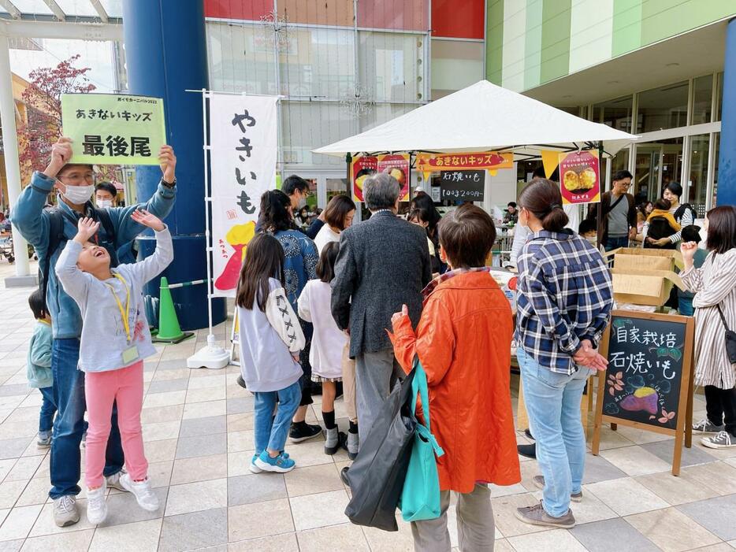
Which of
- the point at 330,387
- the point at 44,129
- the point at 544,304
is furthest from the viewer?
the point at 44,129

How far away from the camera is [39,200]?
2371 millimetres

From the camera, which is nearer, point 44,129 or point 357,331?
point 357,331

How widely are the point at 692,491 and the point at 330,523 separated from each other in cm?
215

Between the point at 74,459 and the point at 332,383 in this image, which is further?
the point at 332,383

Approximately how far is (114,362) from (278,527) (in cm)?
122

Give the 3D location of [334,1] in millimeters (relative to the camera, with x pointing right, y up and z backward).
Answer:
(-756, 6209, -11266)

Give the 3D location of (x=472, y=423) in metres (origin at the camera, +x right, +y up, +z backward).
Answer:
(0.41, -0.57, -1.94)

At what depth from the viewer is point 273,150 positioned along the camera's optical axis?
16.6ft

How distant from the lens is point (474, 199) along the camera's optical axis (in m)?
6.91

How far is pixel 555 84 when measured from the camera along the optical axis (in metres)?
10.6

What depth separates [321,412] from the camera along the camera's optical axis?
386cm

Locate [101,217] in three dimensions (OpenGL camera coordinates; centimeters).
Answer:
(-150, 33, -280)

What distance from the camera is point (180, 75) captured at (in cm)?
614

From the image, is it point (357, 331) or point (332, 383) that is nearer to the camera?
point (357, 331)

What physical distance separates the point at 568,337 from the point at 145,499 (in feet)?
8.05

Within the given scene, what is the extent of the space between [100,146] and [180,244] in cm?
392

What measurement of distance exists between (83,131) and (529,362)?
8.34ft

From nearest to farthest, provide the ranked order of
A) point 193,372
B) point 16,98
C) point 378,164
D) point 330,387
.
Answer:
point 330,387, point 193,372, point 378,164, point 16,98

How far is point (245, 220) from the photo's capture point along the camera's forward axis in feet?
16.9

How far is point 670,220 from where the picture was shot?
245 inches

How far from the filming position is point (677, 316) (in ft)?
10.5

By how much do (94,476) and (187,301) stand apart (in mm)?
3991
